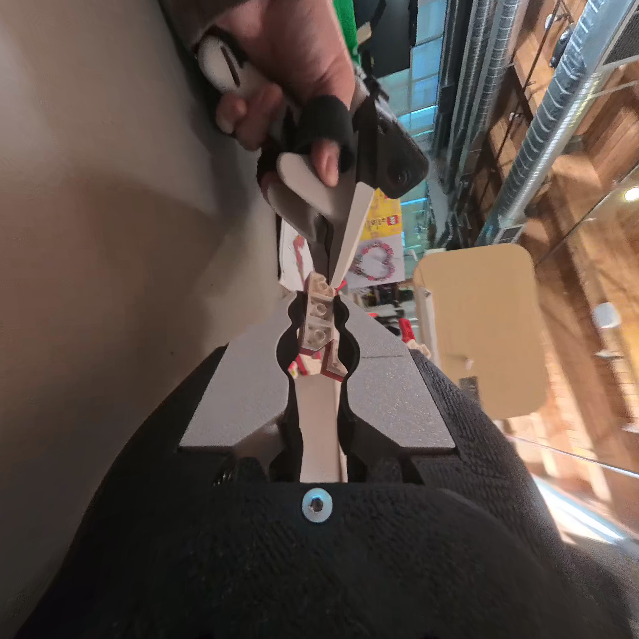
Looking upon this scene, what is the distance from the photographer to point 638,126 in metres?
2.625

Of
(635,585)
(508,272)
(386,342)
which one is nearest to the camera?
(386,342)

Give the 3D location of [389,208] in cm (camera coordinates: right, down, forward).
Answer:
(13.1, -20.7, 50.0)

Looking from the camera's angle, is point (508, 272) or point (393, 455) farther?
point (508, 272)

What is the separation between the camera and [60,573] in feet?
0.148

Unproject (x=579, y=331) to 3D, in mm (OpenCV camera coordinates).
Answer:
(3707, 178, 3817)

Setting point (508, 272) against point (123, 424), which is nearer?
point (123, 424)

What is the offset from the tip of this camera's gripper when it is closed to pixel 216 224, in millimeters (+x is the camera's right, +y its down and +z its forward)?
(-65, -47, 17)

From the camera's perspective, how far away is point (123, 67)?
11.8 centimetres

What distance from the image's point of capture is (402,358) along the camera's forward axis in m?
0.091

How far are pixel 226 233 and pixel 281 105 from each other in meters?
0.081

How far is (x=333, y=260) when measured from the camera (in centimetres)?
16.1

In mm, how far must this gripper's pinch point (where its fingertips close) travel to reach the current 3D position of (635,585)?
546

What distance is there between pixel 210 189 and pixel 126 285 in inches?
3.65

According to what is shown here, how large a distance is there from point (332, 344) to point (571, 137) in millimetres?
5024

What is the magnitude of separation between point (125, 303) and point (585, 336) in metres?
5.299

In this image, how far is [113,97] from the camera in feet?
0.365

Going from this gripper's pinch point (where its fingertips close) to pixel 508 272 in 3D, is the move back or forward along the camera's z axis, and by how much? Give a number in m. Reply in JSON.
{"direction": "forward", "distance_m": 0.367}

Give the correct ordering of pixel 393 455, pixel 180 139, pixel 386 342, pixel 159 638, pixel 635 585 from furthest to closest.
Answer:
pixel 635 585, pixel 180 139, pixel 386 342, pixel 393 455, pixel 159 638

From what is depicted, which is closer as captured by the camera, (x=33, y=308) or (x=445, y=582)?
(x=445, y=582)

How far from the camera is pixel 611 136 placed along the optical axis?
2.941 metres

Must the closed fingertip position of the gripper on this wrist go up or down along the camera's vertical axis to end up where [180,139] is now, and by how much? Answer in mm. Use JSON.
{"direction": "up", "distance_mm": 86}

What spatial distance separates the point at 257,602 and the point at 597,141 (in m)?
4.960

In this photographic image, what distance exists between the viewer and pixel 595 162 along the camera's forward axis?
3200mm

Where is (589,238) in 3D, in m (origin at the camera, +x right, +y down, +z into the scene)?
(3.049, -0.912, 3.031)

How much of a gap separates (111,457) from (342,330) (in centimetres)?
9.3

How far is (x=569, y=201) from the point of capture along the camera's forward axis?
3.194 metres
